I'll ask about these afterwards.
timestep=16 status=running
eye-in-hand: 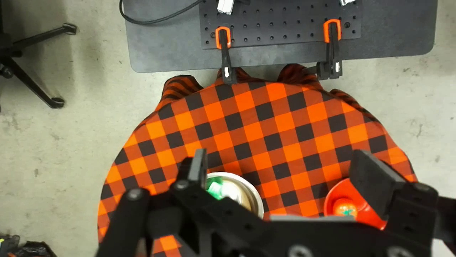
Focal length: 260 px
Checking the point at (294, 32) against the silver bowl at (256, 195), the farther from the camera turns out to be the silver bowl at (256, 195).
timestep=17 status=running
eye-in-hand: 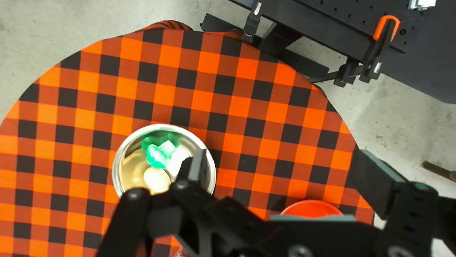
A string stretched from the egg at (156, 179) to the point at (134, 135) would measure ten centimetres.
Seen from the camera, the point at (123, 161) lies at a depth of fifty-two centimetres.
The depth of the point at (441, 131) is one hundred thirty-six centimetres.
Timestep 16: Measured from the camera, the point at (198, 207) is ten centimetres away.
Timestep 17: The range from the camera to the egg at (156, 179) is fifty-four centimetres.
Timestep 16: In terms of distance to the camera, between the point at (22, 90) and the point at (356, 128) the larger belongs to the point at (22, 90).
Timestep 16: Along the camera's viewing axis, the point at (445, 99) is one hundred thirty-five centimetres out.
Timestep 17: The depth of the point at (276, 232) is eight centimetres.
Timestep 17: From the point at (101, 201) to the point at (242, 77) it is forty-two centimetres.
